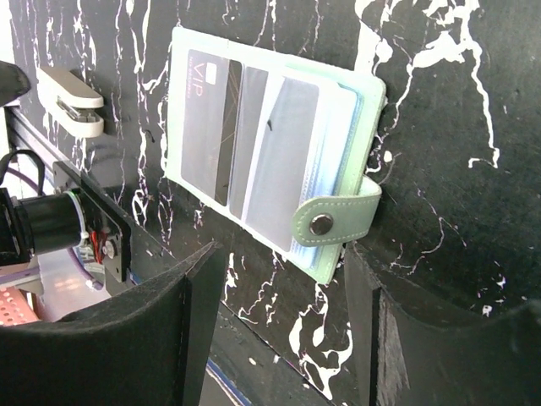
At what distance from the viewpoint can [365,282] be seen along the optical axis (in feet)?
0.311

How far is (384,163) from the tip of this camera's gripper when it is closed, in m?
0.058

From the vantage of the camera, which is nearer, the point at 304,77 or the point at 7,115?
the point at 304,77

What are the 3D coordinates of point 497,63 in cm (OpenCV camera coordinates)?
(7.8, -4.8, 11.9)

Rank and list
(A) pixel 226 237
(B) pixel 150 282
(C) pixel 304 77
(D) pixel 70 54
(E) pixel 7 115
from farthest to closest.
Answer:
(E) pixel 7 115 → (D) pixel 70 54 → (A) pixel 226 237 → (C) pixel 304 77 → (B) pixel 150 282

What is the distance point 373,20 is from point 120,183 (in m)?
0.290

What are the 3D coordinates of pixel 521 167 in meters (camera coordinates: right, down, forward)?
(0.087, -0.012, 0.119)

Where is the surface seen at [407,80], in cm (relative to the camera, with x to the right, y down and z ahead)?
(5.5, -4.9, 14.3)

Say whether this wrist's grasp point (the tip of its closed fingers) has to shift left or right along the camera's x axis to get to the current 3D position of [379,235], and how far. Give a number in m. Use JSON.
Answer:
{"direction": "right", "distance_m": 0.045}

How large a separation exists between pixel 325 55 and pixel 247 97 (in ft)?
0.172

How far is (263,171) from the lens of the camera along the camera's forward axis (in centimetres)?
20.4

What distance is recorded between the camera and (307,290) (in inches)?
8.10

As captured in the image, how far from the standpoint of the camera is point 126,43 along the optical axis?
305mm

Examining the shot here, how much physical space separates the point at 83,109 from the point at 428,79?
32.0 cm

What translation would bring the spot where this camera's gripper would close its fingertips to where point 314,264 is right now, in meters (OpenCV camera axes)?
(0.018, 0.013, 0.041)

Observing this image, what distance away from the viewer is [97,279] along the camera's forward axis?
1.527 ft

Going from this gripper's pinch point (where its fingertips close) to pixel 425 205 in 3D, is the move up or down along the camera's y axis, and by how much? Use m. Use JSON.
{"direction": "up", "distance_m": 0.018}

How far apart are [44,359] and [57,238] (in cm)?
40.9

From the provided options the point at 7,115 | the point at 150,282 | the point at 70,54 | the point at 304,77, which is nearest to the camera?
the point at 150,282

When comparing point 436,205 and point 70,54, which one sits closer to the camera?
point 436,205

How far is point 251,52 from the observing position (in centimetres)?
20.0

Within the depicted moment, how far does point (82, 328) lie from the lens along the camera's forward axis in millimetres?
61

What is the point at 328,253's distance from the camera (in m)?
0.183

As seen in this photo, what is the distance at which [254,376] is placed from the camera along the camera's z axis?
263 mm

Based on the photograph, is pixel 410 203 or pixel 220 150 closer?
pixel 410 203

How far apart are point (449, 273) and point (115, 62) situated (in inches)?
12.30
